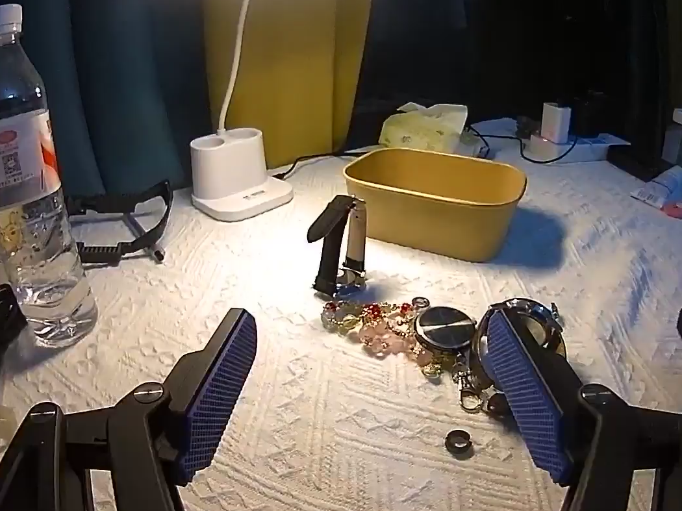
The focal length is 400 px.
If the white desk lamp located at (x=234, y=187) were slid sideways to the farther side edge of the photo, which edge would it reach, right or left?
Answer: right
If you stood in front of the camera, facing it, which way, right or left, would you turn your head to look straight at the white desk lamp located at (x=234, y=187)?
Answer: right
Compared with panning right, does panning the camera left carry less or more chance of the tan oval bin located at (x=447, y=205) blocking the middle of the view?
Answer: less
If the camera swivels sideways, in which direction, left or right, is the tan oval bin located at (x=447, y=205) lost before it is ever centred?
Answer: left
